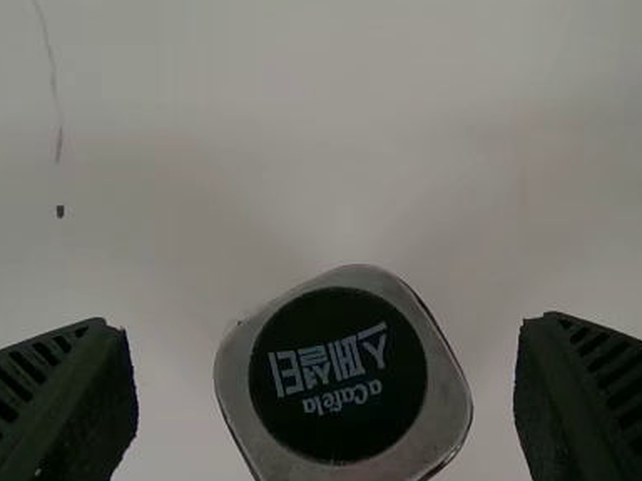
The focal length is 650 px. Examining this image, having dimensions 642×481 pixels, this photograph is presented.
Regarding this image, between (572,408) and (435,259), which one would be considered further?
(435,259)

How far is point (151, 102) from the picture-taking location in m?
0.346

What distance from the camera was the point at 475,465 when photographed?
0.937 feet

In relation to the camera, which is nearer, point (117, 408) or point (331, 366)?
point (117, 408)

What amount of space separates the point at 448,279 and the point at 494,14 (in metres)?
0.150

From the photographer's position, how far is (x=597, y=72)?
1.108ft

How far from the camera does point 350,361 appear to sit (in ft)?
0.456

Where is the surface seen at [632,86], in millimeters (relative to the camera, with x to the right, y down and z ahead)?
(164, -81, 335)

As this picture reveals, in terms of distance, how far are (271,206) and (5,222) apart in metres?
0.131

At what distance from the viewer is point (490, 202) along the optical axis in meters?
0.321

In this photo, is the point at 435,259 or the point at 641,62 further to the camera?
the point at 641,62

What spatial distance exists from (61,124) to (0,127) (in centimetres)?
3.1

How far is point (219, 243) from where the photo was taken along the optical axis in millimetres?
323

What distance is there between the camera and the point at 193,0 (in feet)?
1.187

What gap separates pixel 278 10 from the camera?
357 mm

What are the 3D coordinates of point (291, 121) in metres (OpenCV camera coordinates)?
(-0.014, -0.061, 0.339)

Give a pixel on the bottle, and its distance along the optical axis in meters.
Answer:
[340, 378], 0.138 meters

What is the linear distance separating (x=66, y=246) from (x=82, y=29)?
0.120m
